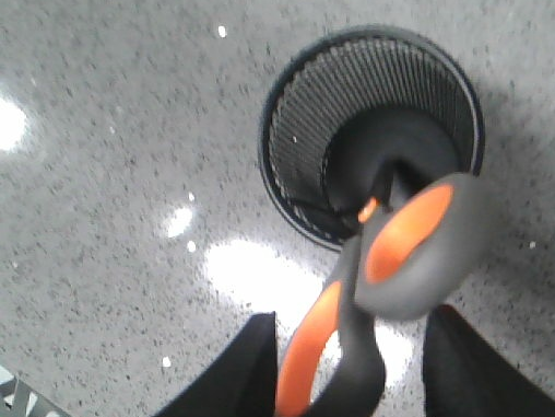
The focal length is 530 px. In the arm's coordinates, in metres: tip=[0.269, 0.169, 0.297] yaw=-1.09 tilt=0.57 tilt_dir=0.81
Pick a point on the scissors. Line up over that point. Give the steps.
Scissors: at (418, 242)
Where the gripper would land: (356, 348)
Error right in the image: about 0.016 m
Error up in the image: about 0.021 m
Image right, in the arm's axes = (cos(yaw), sin(yaw)) = (cos(-1.09), sin(-1.09)) = (0.462, -0.887)
Image up, in the arm's axes = (-sin(yaw), cos(yaw)) = (0.887, 0.462)
Move = error right * image right + error up * image up = 0.016 * (0.462, -0.887) + 0.021 * (0.887, 0.462) = (0.026, -0.004) m
New position = tip + move = (0.269, 0.169) + (0.026, -0.004) = (0.295, 0.165) m
Length of the move = sqrt(0.026^2 + (-0.004)^2) = 0.026 m
Lined up to begin with (within 0.02 m)? 0.026 >= 0.02, so no
